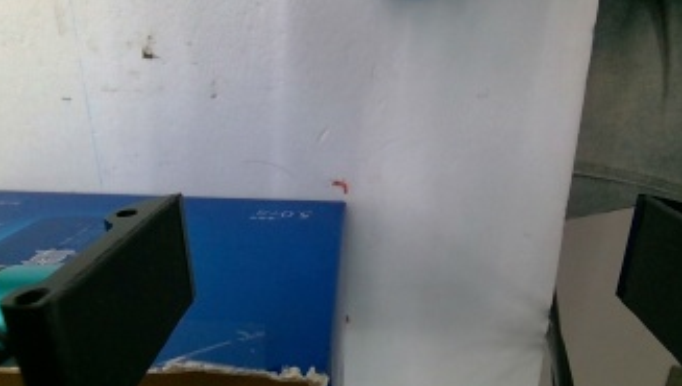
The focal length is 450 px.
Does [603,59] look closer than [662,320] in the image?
No

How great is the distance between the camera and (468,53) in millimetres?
259

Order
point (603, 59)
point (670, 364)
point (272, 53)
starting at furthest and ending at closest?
1. point (670, 364)
2. point (603, 59)
3. point (272, 53)

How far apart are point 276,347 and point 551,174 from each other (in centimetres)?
21.1

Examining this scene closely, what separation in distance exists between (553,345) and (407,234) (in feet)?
0.40

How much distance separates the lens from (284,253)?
0.21 meters

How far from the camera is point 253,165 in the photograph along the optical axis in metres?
0.28

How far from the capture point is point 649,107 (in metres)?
0.34

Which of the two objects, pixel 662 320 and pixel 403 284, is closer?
pixel 662 320

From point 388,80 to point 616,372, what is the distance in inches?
44.08

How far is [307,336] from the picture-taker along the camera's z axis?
150 millimetres

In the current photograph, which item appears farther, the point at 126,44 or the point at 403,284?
the point at 403,284

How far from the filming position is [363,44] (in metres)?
0.26

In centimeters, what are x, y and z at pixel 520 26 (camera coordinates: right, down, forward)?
(10.2, -9.5, 25.4)

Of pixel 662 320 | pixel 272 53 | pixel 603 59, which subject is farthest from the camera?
pixel 603 59

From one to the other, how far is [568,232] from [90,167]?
90.9 cm

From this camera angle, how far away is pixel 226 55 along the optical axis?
26.6 cm

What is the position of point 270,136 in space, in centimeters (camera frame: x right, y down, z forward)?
(-4.3, -3.4, 27.8)

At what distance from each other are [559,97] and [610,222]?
2.621ft

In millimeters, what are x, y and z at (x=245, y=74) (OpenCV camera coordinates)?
(-56, -69, 269)

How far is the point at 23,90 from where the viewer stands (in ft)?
0.91

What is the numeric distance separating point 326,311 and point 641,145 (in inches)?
12.19

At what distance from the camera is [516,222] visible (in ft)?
0.94
